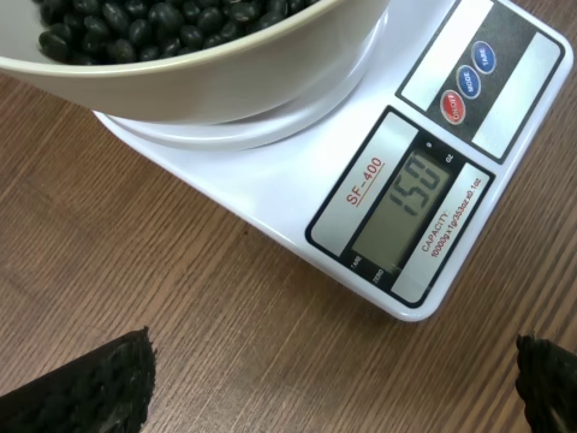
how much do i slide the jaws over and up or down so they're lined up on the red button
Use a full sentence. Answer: The planar move that aligns the end effector with the red button is 1.9 inches right and 1.6 inches up.
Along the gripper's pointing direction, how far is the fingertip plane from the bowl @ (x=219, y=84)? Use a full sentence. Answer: The remaining forward travel before the fingers are even with the bowl is 1.2 inches.
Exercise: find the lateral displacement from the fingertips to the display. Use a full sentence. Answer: Relative to the jaws, the side-to-side position of the display is 0.7 inches right.
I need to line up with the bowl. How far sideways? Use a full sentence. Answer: The side offset from the fingertips to the bowl works out to 1.2 inches left.
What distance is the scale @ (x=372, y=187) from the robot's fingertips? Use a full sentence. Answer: Distance from the claw tips to the scale is estimated at 3.2 inches.
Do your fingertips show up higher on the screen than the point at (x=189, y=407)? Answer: Yes.
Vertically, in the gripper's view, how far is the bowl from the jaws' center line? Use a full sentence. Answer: The gripper-frame vertical offset from the gripper line to the bowl comes out to 2.3 inches up.
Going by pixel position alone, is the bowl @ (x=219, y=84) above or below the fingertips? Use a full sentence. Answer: In the 2D image, the bowl @ (x=219, y=84) is above the fingertips.
